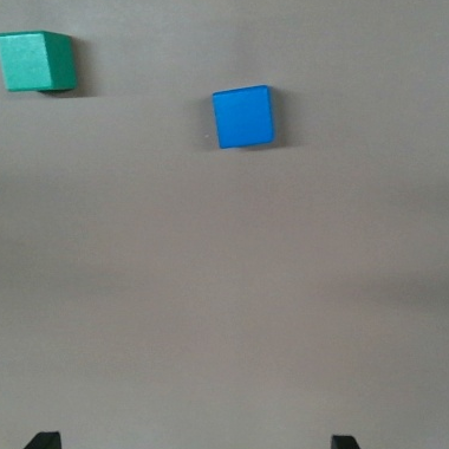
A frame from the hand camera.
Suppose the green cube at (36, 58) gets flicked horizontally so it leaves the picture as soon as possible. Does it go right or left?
left

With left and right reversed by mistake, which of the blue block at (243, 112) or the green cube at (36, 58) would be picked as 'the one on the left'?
the blue block

